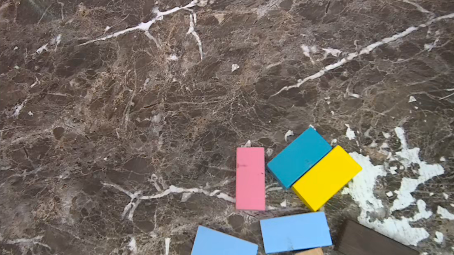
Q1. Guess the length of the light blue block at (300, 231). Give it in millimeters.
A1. roughly 60 millimeters

